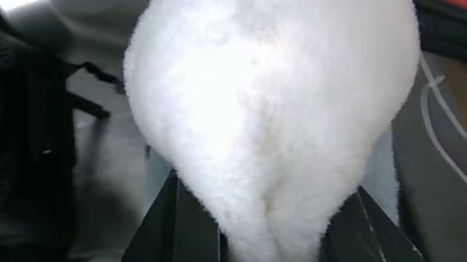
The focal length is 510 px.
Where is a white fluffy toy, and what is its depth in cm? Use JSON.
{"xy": [277, 79], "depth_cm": 6.3}
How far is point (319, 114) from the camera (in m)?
0.063
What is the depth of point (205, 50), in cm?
6.5
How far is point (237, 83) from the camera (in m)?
0.064
